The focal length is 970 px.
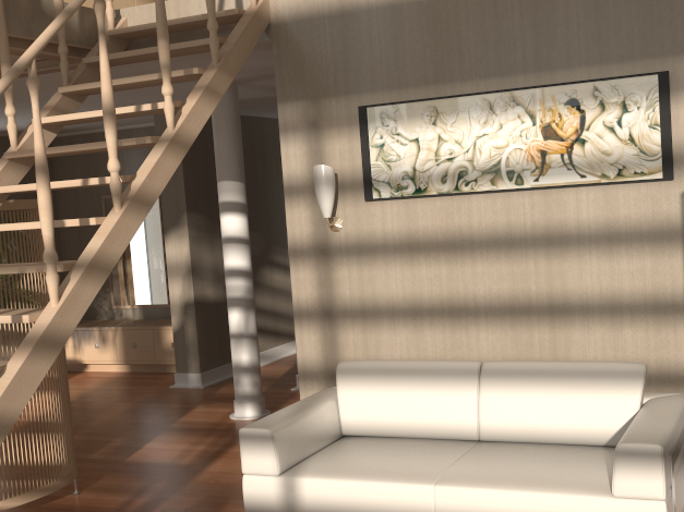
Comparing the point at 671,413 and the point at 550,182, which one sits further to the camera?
the point at 550,182

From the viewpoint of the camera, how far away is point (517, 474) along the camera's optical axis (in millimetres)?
3787

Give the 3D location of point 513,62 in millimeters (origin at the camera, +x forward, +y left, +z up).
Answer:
(4635, -821, 927)

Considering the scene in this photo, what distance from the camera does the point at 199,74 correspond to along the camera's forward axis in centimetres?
470

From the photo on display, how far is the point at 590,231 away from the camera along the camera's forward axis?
179 inches

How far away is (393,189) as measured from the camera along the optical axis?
494 cm

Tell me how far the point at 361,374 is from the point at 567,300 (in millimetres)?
1050

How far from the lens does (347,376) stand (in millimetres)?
4655

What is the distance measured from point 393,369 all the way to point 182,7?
93.6 inches

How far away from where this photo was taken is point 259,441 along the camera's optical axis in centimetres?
412

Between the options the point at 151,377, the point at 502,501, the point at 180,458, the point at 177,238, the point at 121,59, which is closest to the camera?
the point at 502,501

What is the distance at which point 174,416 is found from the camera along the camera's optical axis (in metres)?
7.21

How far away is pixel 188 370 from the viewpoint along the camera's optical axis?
8.36m

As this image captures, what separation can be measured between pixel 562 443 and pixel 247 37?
8.30 ft

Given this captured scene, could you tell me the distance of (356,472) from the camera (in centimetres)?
402

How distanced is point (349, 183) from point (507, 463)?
1786 mm

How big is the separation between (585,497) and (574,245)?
142 centimetres

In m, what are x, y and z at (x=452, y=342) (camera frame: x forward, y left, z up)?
(4.89, -0.56, -0.44)

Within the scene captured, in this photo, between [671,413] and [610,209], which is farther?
[610,209]

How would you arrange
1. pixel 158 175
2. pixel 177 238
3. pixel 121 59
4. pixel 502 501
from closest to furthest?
1. pixel 502 501
2. pixel 158 175
3. pixel 121 59
4. pixel 177 238

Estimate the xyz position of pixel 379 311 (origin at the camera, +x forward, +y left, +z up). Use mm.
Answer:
(5047, -194, -288)

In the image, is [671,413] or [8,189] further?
[8,189]

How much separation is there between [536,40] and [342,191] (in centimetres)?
125
